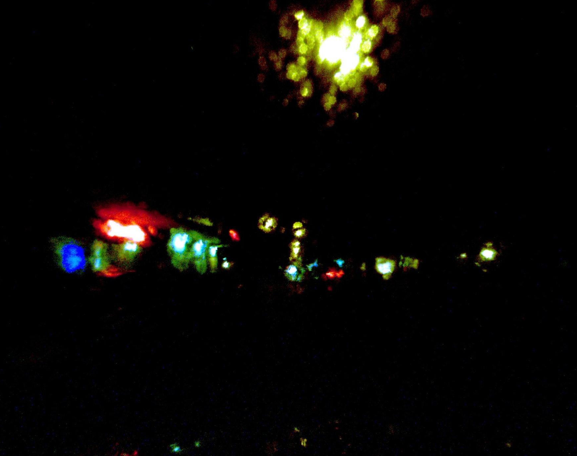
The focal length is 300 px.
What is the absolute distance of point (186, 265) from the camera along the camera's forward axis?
19782 mm

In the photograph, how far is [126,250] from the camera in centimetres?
1470

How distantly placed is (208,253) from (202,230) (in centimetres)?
852

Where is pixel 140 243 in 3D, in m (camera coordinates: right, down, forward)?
(-6.84, 0.76, 14.02)

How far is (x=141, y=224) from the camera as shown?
532 inches

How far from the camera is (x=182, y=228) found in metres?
15.3

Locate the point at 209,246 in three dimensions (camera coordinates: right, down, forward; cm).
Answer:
(-647, 158, 2441)

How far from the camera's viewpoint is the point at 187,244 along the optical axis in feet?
66.0

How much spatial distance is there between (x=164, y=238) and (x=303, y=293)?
366 inches

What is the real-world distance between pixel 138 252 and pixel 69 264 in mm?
4870

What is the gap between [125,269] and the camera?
1438 centimetres

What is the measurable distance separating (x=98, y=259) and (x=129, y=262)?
2.09m

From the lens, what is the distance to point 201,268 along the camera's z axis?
2291 cm

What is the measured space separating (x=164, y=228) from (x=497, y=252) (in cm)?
1556

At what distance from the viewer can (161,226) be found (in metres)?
14.1

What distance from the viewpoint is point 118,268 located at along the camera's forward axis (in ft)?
43.3

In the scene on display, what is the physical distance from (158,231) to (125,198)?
4863 millimetres

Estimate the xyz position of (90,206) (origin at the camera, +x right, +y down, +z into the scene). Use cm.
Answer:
(-626, -61, 981)
